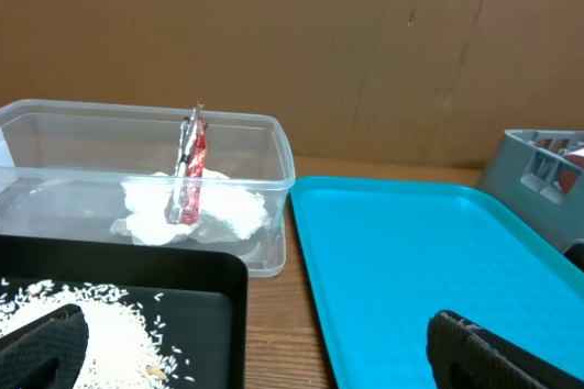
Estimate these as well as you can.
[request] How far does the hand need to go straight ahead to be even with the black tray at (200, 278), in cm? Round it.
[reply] About 18 cm.
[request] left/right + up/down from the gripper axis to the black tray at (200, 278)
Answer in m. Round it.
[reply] Go 0.05 m left and 0.13 m down.
